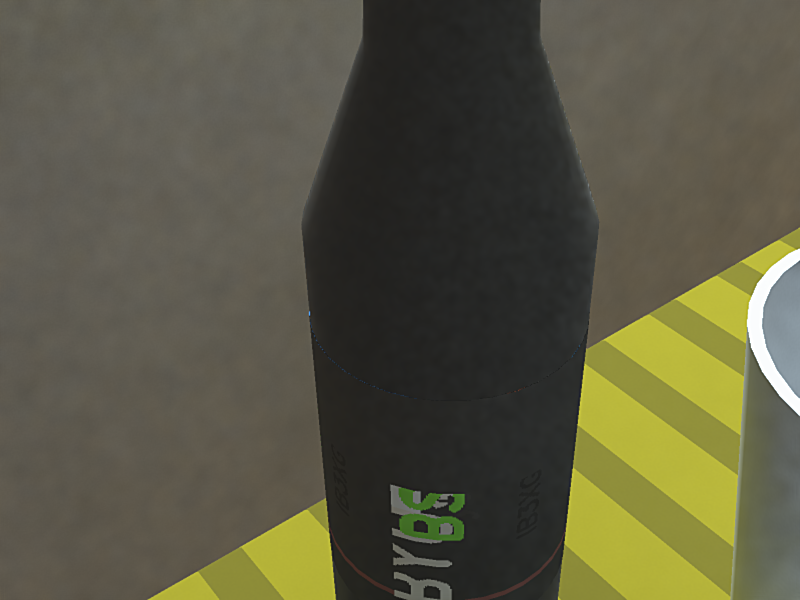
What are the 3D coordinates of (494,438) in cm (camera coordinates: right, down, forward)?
(1.9, 2.8, 22.2)

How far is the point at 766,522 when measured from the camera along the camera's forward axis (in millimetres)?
247

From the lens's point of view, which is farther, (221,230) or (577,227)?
(221,230)

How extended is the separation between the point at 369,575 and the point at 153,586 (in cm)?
49.9

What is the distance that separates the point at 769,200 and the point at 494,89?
33.29 inches

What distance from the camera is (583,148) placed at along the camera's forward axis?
2.524 ft

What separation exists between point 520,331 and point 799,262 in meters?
0.089

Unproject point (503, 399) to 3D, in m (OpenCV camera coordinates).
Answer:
(0.020, 0.019, 0.216)

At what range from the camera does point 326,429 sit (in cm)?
24.3

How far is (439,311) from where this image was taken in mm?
200

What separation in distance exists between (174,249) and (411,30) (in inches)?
16.77

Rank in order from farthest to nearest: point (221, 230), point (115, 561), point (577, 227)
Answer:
point (115, 561) > point (221, 230) > point (577, 227)

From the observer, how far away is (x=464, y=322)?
20.2 cm

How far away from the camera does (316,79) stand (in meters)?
0.593

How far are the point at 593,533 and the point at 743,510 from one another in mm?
78

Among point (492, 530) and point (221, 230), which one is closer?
point (492, 530)

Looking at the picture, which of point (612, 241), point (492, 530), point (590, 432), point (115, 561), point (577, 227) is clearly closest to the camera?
point (577, 227)

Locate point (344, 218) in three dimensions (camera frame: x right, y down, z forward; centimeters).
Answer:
(-1.0, -1.5, 20.3)

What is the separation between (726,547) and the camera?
1.076 ft

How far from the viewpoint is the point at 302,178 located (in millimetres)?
622

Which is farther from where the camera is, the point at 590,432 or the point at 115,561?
the point at 115,561

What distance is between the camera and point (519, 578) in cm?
25.5

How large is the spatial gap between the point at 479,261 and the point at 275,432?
21.09 inches
